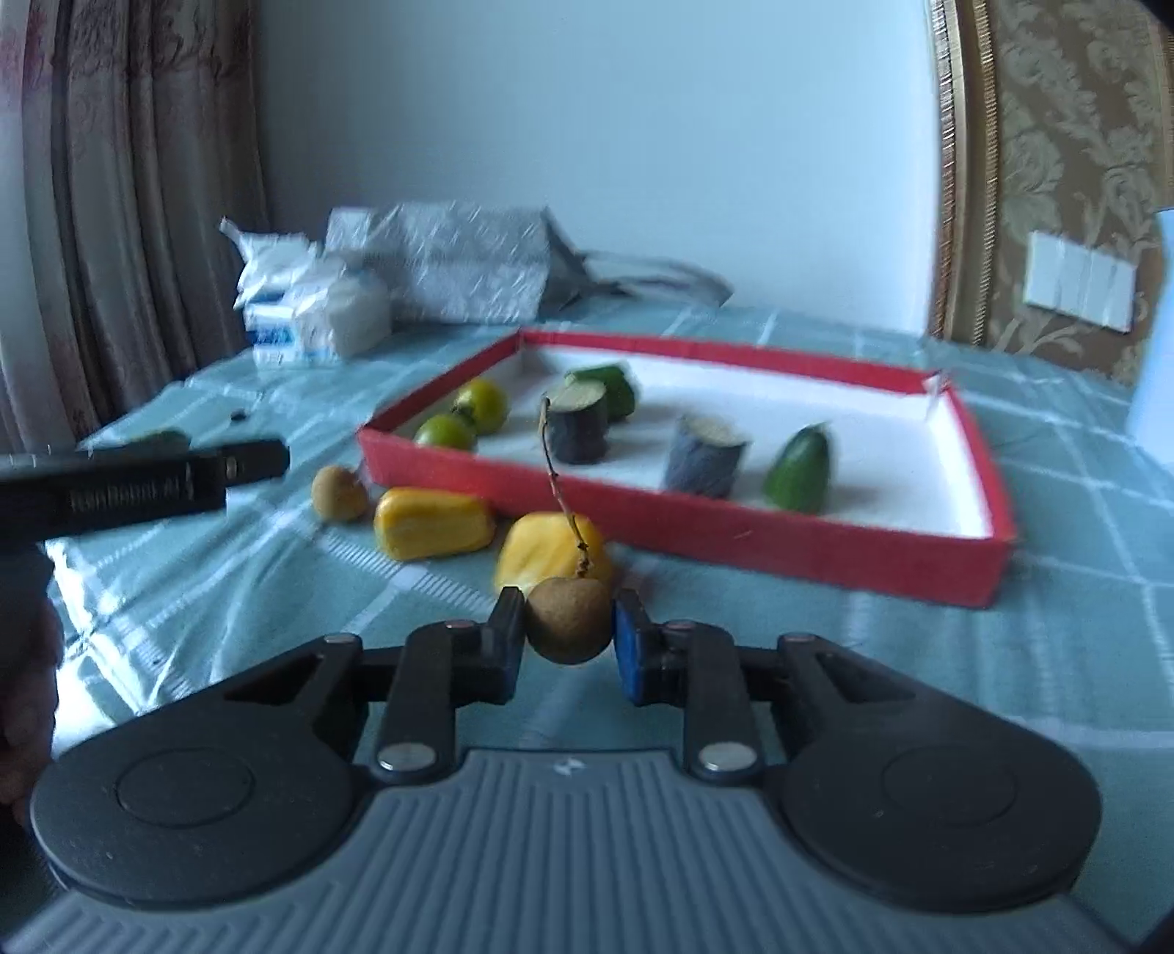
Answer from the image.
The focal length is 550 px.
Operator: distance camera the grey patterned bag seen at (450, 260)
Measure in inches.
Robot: 21.2
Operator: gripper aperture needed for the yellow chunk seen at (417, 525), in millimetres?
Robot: 29
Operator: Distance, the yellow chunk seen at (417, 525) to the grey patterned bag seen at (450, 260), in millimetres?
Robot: 400
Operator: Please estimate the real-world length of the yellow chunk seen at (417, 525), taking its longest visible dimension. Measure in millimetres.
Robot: 52
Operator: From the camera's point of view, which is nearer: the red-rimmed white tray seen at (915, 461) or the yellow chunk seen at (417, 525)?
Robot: yellow chunk
